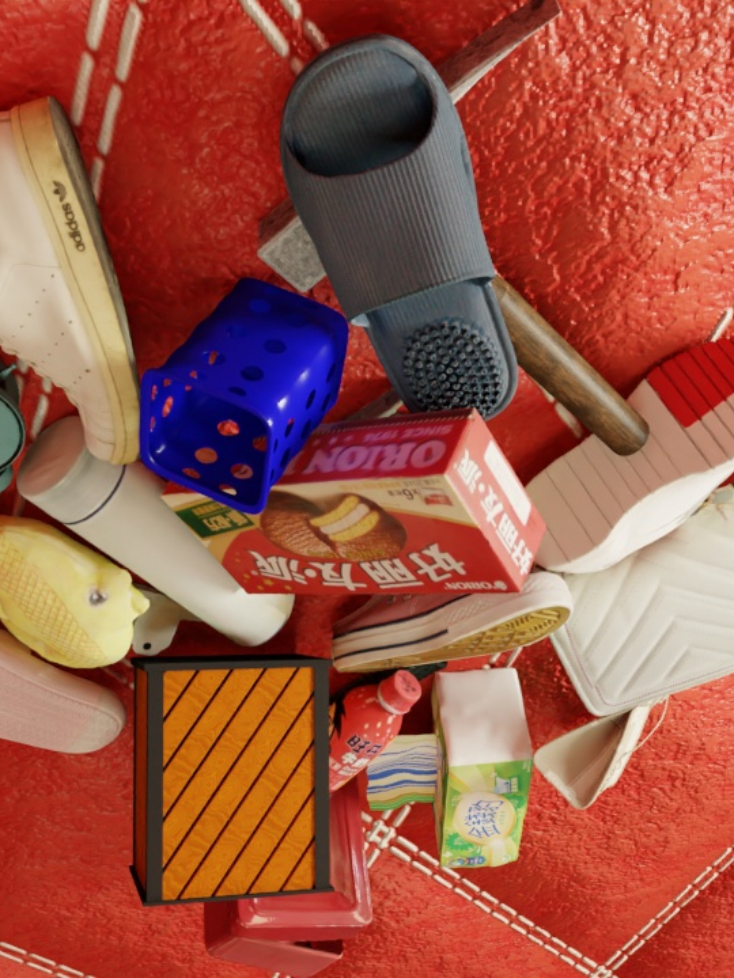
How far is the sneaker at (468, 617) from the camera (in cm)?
97.5
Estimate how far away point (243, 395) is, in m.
0.717
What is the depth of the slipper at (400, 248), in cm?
69.7
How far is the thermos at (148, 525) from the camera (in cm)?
89.8
